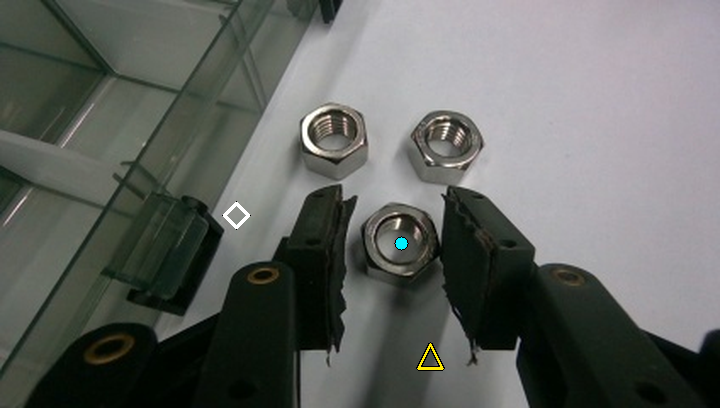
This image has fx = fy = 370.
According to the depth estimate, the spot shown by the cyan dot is 0.11m from the camera.
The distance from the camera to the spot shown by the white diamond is 0.12m.
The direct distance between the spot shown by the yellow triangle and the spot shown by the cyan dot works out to 0.03m.
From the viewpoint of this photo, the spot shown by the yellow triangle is 0.10m away.
